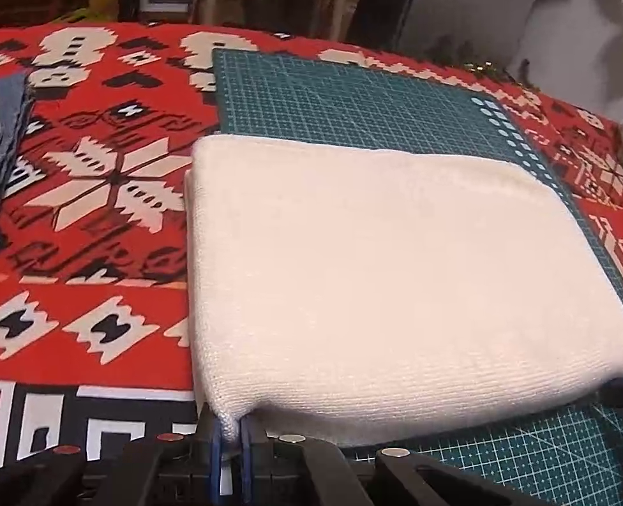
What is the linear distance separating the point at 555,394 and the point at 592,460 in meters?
0.06

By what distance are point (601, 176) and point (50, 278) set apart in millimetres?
508

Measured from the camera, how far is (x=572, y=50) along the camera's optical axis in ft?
4.79

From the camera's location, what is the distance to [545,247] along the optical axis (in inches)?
9.15

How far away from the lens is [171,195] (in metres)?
0.25

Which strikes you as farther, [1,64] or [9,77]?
[1,64]

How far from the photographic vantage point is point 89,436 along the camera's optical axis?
0.15 m

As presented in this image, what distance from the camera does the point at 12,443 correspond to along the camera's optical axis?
0.14m

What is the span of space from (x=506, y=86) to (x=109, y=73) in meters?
0.45

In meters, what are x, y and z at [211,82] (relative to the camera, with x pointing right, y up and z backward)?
(-0.073, 0.134, -0.347)

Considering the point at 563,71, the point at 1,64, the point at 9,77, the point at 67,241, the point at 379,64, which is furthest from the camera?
the point at 563,71

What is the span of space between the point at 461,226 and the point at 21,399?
211 millimetres

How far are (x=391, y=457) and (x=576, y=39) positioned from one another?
6.111ft

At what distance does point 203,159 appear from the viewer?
21.7 cm

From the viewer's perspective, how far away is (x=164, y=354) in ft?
0.61

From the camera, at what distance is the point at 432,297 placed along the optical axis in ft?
0.62

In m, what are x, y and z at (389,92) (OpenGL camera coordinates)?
(0.072, 0.144, -0.407)

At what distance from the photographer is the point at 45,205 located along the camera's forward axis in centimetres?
22.4

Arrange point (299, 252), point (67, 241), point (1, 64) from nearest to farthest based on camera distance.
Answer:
point (299, 252), point (67, 241), point (1, 64)

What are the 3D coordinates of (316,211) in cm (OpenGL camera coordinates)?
(0.2, 1.8, -20.5)

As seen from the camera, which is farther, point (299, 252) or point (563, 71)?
point (563, 71)

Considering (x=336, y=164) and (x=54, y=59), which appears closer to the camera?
(x=336, y=164)

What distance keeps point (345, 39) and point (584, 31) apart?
912mm
